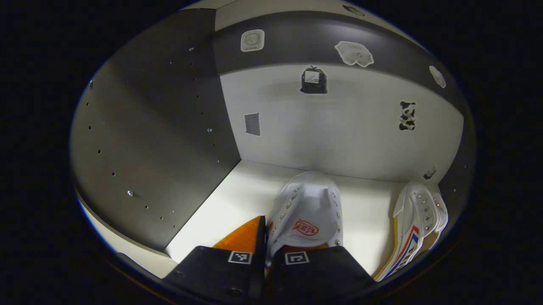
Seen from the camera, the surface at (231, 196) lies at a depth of 0.229 m.
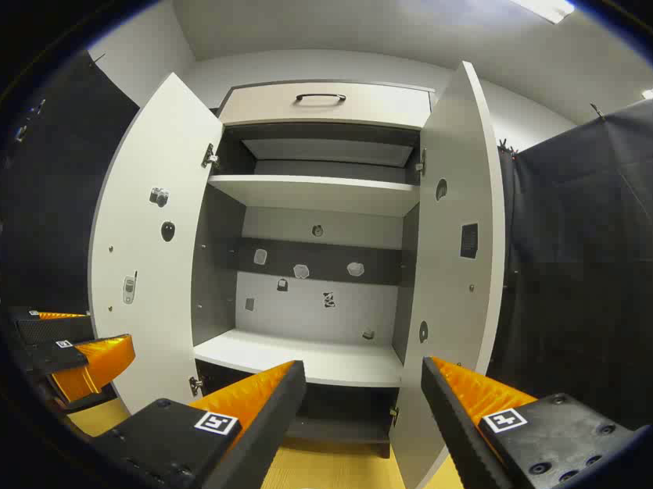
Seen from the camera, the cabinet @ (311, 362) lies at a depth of 0.526 m.
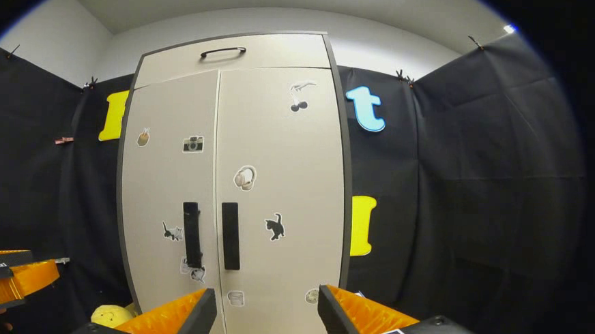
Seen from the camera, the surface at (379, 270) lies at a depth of 0.968 m.
